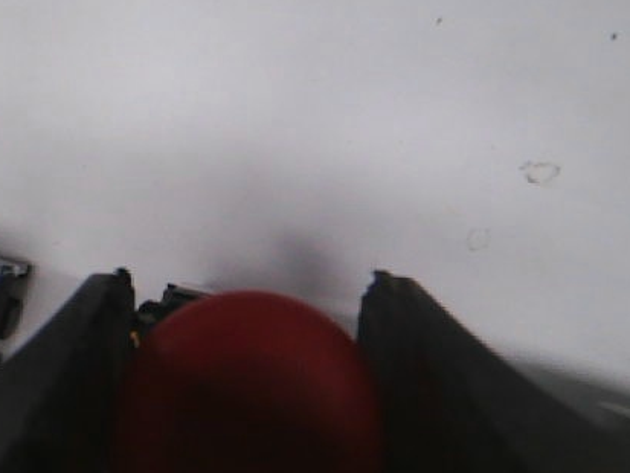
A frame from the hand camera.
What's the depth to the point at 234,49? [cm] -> 19.8 centimetres
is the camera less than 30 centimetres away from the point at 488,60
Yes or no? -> yes
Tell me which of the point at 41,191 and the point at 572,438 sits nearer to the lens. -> the point at 572,438
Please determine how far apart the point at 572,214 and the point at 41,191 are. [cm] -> 13.8 centimetres
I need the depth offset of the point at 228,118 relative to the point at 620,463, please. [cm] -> 12.1 centimetres
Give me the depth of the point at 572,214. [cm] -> 19.8 centimetres
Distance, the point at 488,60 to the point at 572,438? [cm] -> 13.7 centimetres
